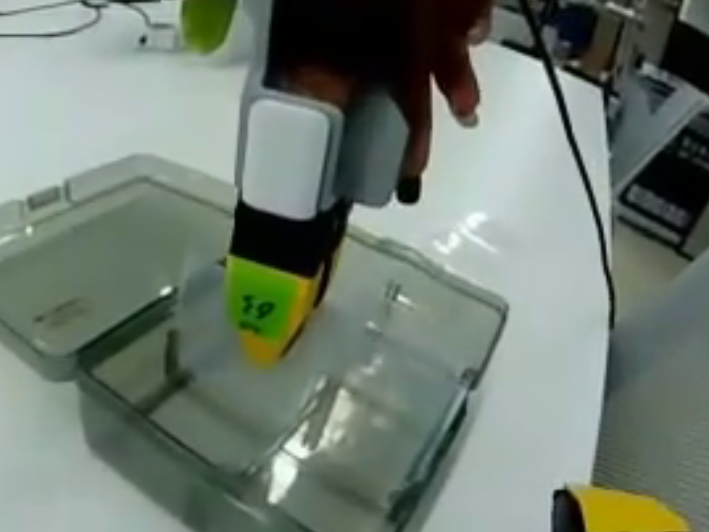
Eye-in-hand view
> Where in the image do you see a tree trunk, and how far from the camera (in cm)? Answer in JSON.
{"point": null, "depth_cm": null}
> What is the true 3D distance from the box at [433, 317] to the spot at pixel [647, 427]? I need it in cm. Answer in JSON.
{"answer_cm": 15.2}
